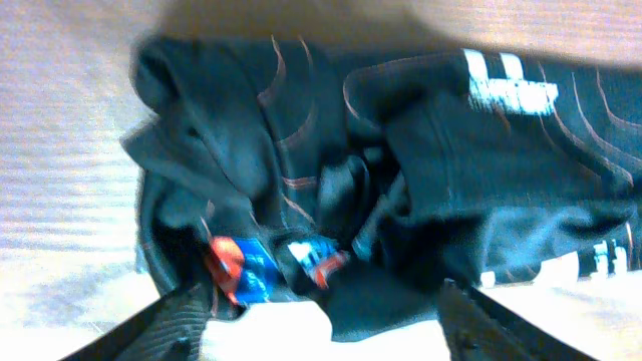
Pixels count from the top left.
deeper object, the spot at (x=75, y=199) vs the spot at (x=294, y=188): the spot at (x=75, y=199)
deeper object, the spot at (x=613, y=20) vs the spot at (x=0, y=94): the spot at (x=613, y=20)
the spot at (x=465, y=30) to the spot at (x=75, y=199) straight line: 197 mm
